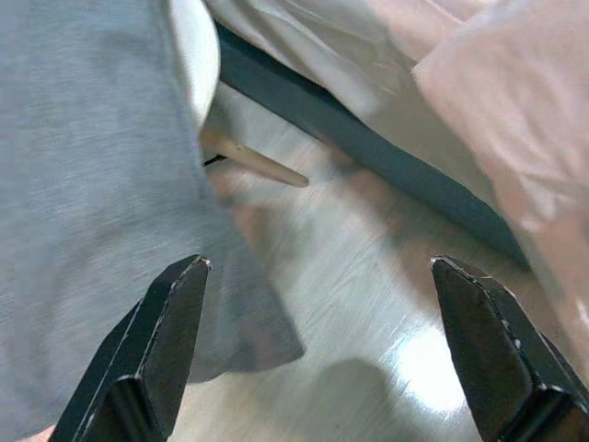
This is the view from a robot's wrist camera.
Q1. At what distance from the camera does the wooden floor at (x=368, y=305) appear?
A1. 25.3 inches

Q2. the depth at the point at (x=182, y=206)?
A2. 6.4 inches

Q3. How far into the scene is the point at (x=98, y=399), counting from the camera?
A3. 2.5 inches

